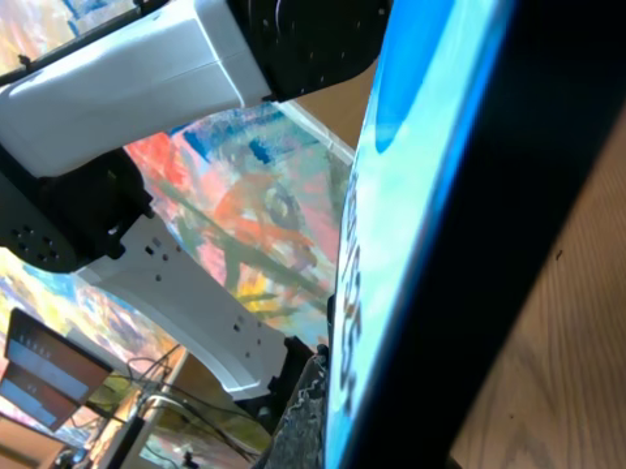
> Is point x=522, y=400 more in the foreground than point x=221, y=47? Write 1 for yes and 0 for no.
0
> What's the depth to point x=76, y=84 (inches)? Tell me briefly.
9.0 inches.
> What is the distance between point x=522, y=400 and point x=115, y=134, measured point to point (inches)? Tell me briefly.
Approximately 14.8 inches.
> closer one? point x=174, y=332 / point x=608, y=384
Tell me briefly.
Closer: point x=608, y=384
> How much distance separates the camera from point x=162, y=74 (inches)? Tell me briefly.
Maybe 8.3 inches.
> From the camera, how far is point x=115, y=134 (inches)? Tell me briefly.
Roughly 9.6 inches.
